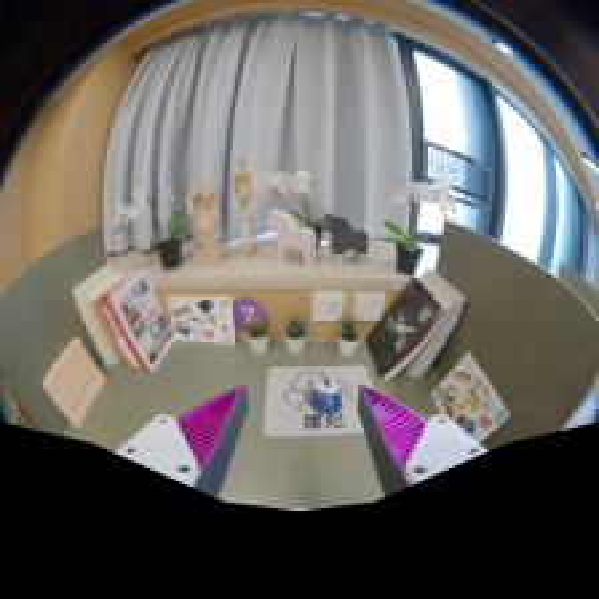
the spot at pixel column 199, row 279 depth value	24 inches.
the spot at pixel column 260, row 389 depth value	21 inches.
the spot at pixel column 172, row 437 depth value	3 inches.
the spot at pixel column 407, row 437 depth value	3 inches.
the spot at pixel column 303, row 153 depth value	31 inches.
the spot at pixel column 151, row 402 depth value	18 inches.
